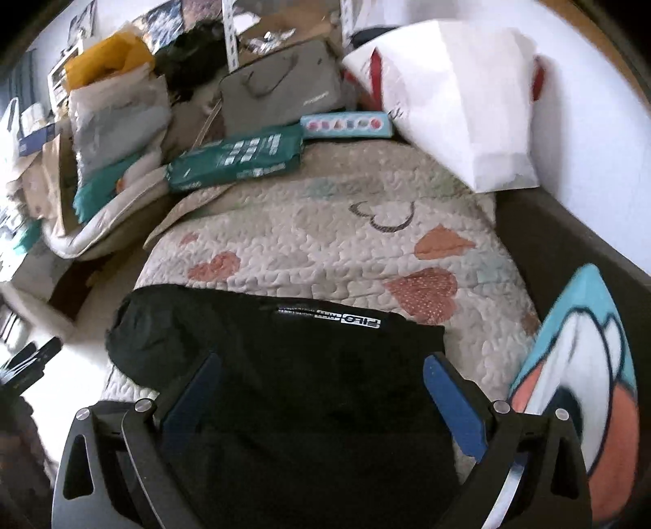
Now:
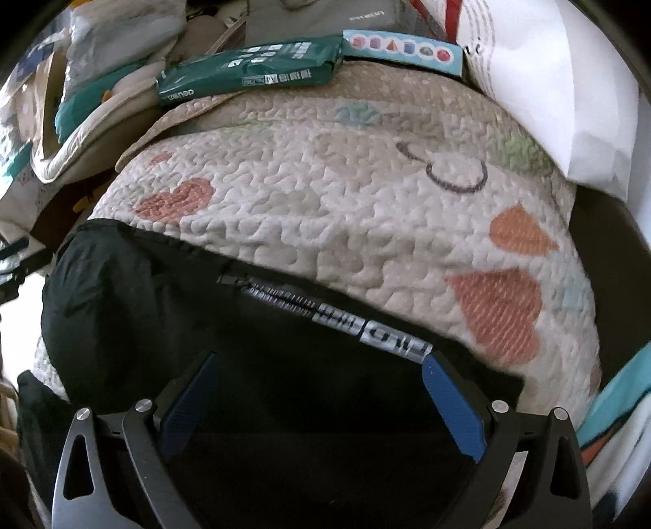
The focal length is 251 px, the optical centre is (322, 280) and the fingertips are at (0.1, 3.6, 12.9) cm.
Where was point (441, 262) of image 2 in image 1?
[378, 277]
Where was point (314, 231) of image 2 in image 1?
[307, 274]
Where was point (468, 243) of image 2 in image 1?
[397, 262]
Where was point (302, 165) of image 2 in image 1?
[292, 235]
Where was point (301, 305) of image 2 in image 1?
[307, 312]
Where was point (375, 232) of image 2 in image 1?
[340, 268]
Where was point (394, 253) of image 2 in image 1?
[352, 277]
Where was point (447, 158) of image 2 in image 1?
[385, 208]
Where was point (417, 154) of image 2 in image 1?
[364, 211]
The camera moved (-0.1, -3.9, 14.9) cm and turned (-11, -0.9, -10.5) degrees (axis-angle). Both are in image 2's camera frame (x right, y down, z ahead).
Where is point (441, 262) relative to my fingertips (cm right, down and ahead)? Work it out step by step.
Match in image 1: (378, 277)
Lens distortion: too large to triangulate
Depth by eye ~ 16.9 cm
Right of the camera ~ 8.8 cm
Down from the camera ~ -1.3 cm
Offset = (right, down, depth) - fingertips = (8.8, -1.3, 16.9) - (0.1, 3.6, 12.9) = (8.7, -4.9, 4.0) cm
Between the fingers? no
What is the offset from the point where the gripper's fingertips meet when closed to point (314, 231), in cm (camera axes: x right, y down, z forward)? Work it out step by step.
Match in image 1: (307, 274)
Lens distortion: small
With the camera's turn undone = (307, 274) rotated by (11, 0.9, 10.5) degrees = (316, 223)
Parallax in y = 223 - 231 = -8 px, too small to triangulate
Depth by eye ~ 17.5 cm
Right of the camera = (x - centre x) * depth / focal length = (314 - 322) * 17.5 / 251 = -0.6 cm
Down from the camera = (y - centre y) * depth / focal length = (231 - 280) * 17.5 / 251 = -3.4 cm
Offset = (right, down, depth) - fingertips = (-0.6, -3.4, 17.5) - (0.1, 3.6, 12.9) = (-0.7, -7.0, 4.6) cm
Between the fingers? no
